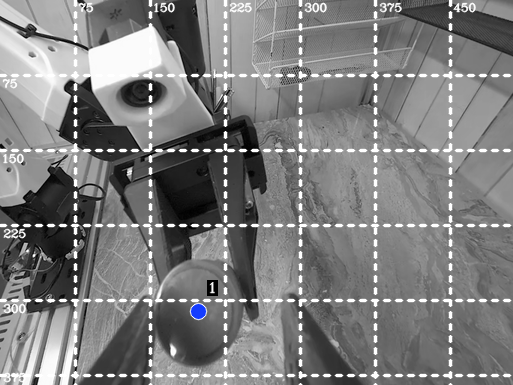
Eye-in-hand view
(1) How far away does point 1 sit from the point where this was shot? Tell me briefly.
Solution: I'd estimate 95 mm.
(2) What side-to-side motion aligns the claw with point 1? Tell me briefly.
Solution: About 9 mm left.
